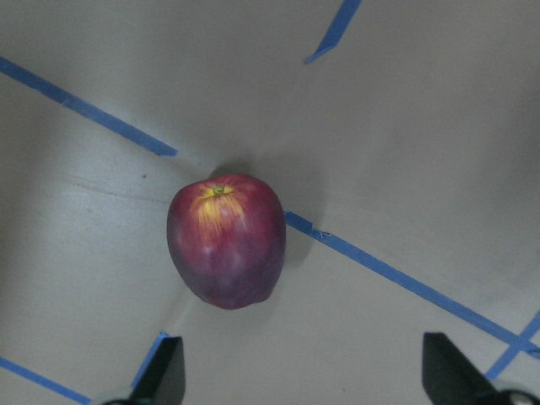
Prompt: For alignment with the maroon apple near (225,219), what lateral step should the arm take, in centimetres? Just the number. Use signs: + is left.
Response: +3.7

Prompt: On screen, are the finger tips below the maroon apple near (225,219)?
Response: yes

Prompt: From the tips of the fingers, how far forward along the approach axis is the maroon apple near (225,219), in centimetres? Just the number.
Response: 6.2

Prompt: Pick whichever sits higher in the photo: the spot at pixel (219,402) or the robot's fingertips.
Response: the robot's fingertips

